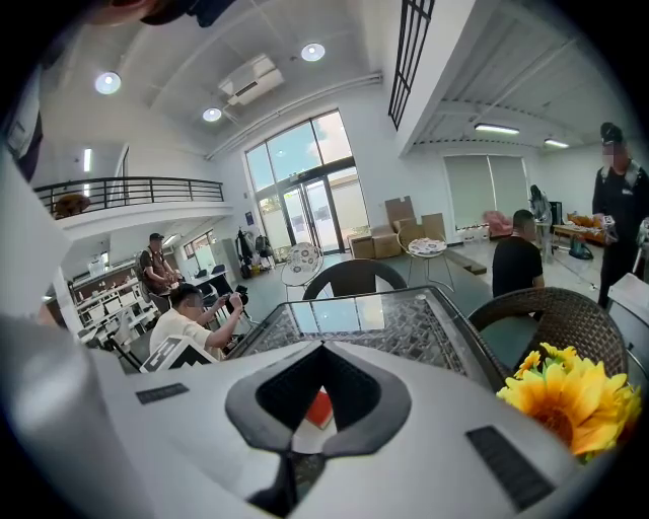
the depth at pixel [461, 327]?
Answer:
about 0.26 m
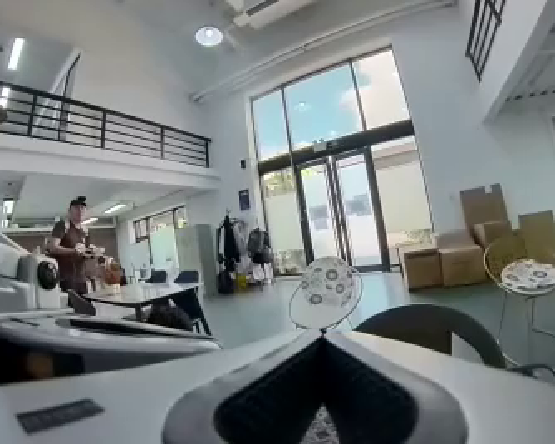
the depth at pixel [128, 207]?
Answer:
about 5.86 m
